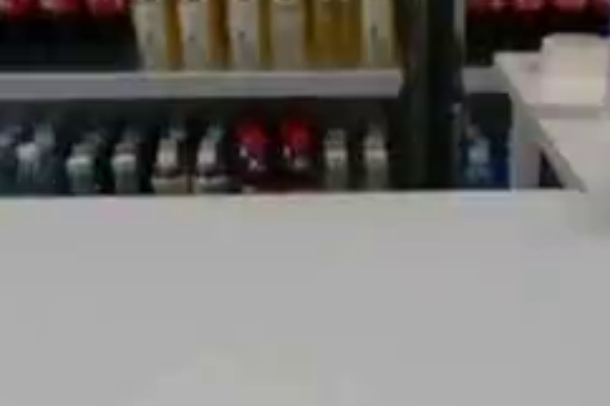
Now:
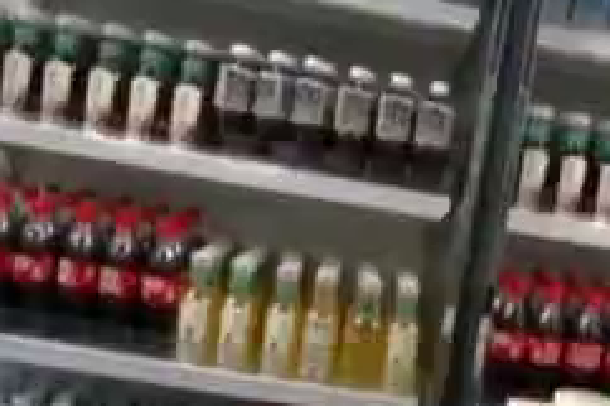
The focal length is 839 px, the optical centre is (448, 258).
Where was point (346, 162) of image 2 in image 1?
out of view
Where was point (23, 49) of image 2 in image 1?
out of view
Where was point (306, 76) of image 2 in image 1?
out of view
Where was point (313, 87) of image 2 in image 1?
out of view
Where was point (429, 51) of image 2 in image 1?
out of view
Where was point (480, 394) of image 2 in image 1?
[464, 55]
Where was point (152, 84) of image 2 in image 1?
out of view
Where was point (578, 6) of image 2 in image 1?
out of view
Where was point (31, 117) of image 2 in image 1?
out of view
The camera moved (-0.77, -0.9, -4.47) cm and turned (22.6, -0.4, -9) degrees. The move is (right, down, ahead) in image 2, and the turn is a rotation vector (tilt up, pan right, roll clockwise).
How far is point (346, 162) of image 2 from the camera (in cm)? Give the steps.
In image 1: out of view, so can't triangulate
Depth ~ 150.2 cm
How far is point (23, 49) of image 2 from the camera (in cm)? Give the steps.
In image 1: out of view, so can't triangulate
Depth ~ 142.8 cm
